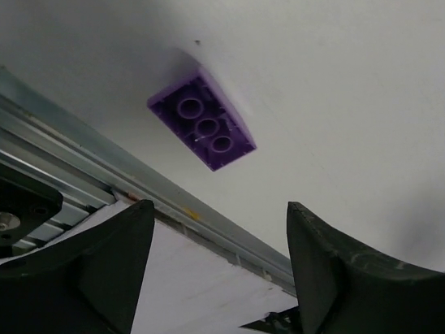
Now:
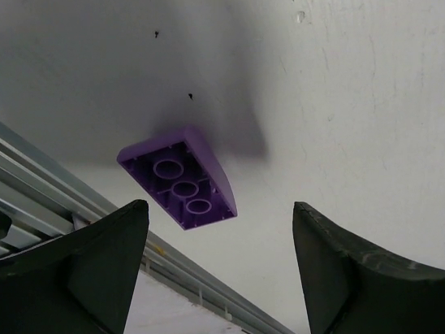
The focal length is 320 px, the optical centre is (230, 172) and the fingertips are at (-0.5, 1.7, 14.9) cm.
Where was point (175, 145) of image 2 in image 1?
[193, 82]
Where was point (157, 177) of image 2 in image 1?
[182, 119]
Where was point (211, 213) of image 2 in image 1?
[233, 150]
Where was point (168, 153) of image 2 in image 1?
[188, 92]
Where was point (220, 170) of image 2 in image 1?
[234, 109]
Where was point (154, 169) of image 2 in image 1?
[179, 110]
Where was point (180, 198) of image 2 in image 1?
[204, 138]
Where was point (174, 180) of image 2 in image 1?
[197, 118]
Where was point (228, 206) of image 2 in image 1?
[247, 139]
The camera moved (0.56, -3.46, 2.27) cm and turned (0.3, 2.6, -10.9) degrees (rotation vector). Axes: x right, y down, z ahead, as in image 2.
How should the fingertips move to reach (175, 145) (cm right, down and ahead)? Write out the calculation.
Same point in image 1: (193, 82)
Lens distortion: small
Without the rotation = (193, 82) rotated by (-0.3, -2.6, 10.9) degrees = (196, 77)
Shift in y = 77 - 145 = -68 px
Pixels from centre = 77 - 172 = -95 px
Depth = (focal length * move down - pixels from centre * move ahead) / shift = (320 * (-3.46) - (-95) * 2.27) / (-68) = (-1107.2 - (-215.65)) / (-68) = -891.55 / (-68) = 13.1 cm
Right of the camera = (x - centre x) * depth / focal length = (175 - 230) * 13.1 / 320 = -2.3 cm
Down from the camera = (y - centre y) * depth / focal length = (145 - 172) * 13.1 / 320 = -1.1 cm
Offset = (right, down, depth) - fingertips = (-2.3, -1.1, 13.1) - (-0.5, 1.7, 14.9) = (-1.8, -2.8, -1.8) cm
Between the fingers? no
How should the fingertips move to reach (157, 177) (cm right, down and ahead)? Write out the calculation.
Same point in image 1: (182, 119)
Lens distortion: small
Without the rotation = (182, 119) rotated by (-0.3, -2.6, 10.9) degrees = (178, 111)
Shift in y = 111 - 177 = -66 px
Pixels from centre = 111 - 172 = -61 px
Depth = (focal length * move down - pixels from centre * move ahead) / shift = (320 * (-3.46) - (-61) * 2.27) / (-66) = (-1107.2 - (-138.47)) / (-66) = -968.73 / (-66) = 14.7 cm
Right of the camera = (x - centre x) * depth / focal length = (157 - 230) * 14.7 / 320 = -3.4 cm
Down from the camera = (y - centre y) * depth / focal length = (177 - 172) * 14.7 / 320 = 0.2 cm
Offset = (right, down, depth) - fingertips = (-3.4, 0.2, 14.7) - (-0.5, 1.7, 14.9) = (-2.9, -1.5, -0.2) cm
Between the fingers? maybe
